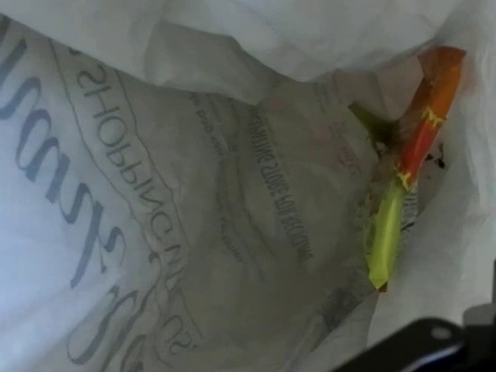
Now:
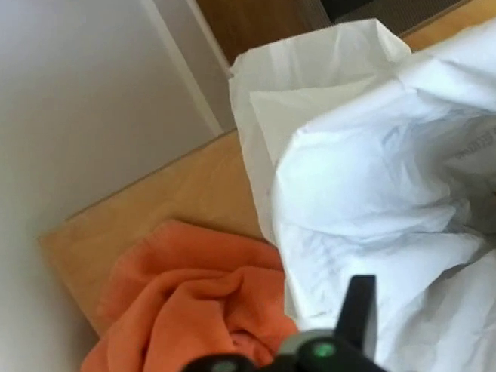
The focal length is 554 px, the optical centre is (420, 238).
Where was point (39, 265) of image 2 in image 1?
out of view
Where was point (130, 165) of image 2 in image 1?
hidden
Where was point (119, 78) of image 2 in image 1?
out of view
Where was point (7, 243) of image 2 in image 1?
out of view
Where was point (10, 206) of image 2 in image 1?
out of view
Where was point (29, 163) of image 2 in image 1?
out of view
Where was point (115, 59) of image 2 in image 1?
out of view
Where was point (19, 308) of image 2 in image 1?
out of view
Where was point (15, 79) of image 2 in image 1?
out of view
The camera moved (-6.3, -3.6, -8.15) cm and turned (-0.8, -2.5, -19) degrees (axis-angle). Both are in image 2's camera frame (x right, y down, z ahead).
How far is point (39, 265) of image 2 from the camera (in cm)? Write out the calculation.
Same point in image 1: out of view, so can't triangulate
Depth by eye ≈ 63.3 cm
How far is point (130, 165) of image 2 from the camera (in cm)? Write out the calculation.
Same point in image 1: hidden, so can't triangulate
Depth by eye ≈ 83.7 cm
